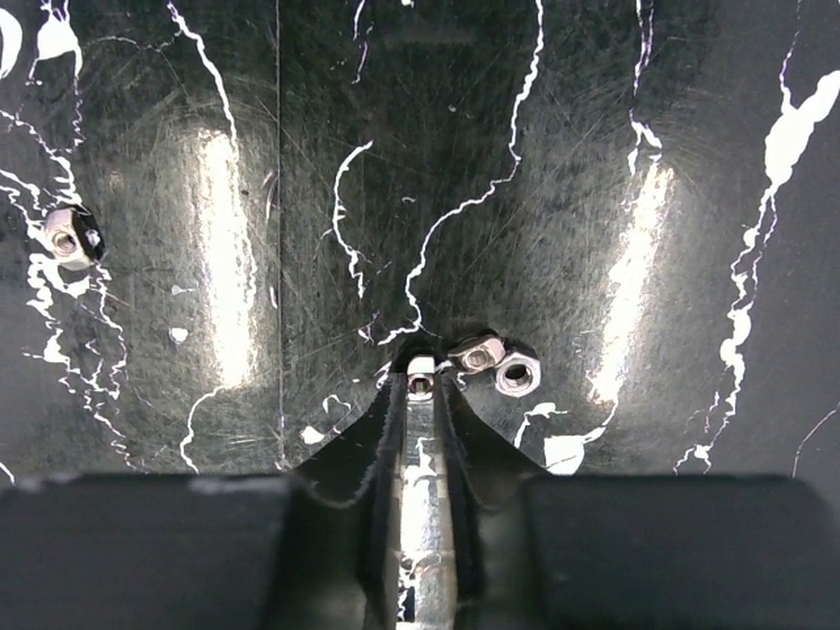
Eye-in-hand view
Input: Hey, how wide's the nut seen at column 517, row 373? Answer in a sentence.
Output: I'd put it at 0.5 in.
Input: Camera-to-nut seen at column 517, row 373 range? Answer in a sentence.
Output: I'd estimate 5.9 in.
